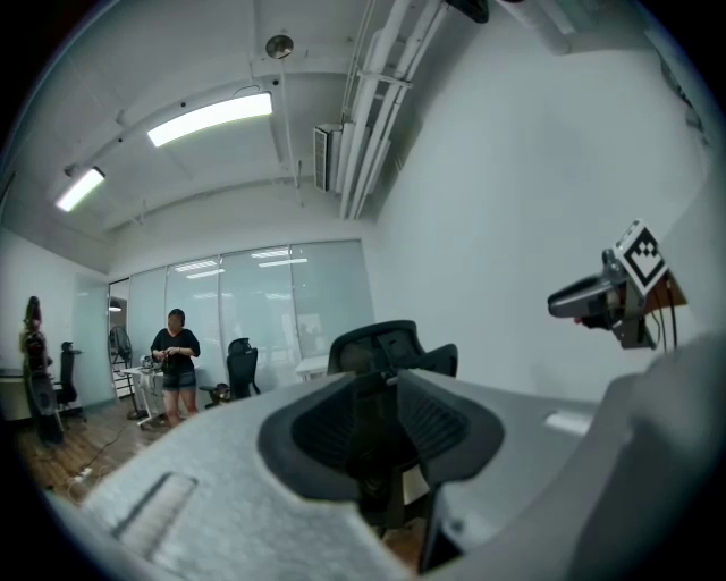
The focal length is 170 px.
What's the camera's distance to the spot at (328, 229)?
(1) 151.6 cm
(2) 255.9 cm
2
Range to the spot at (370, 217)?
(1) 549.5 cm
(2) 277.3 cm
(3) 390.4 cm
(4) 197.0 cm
2
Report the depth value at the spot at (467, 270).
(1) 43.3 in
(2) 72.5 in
1
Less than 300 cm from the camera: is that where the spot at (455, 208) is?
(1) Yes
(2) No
1
